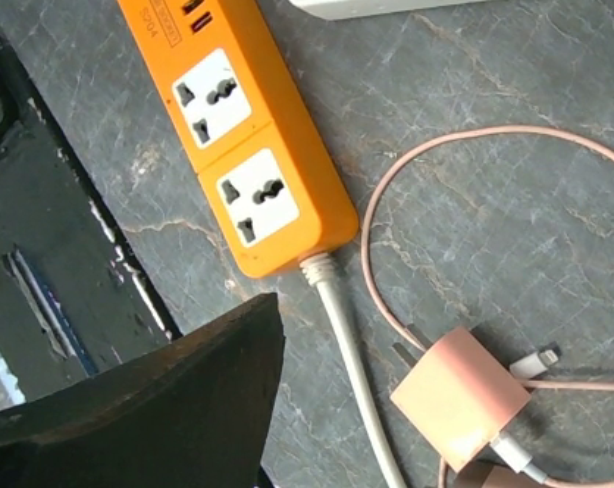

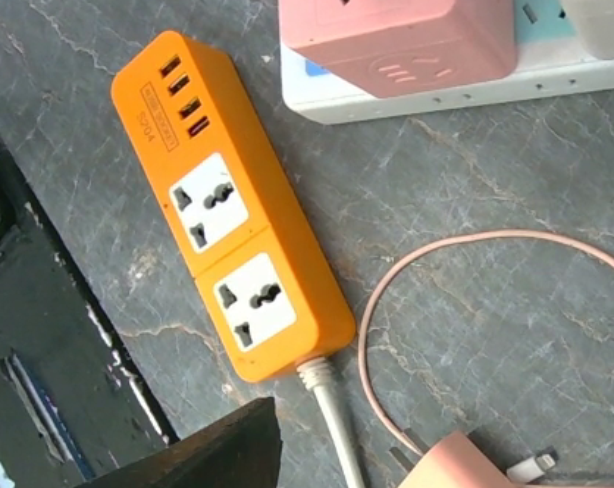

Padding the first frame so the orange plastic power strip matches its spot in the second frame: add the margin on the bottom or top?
top
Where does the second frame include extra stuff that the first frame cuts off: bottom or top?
top
